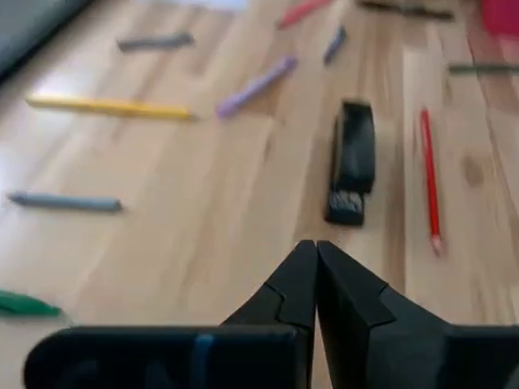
Operator: Which side of the image centre has room free of the grey pencil located at column 100, row 204, right or left?
Robot: right
Operator: Sweeping your eyes across the image from right to left, which do you reach first, the grey pencil located at column 100, row 204 or the red pencil located at column 436, row 242?
Robot: the red pencil
Operator: Pushing it toward the image centre, which direction does the red pencil located at column 436, row 242 go: left or right?
Robot: left
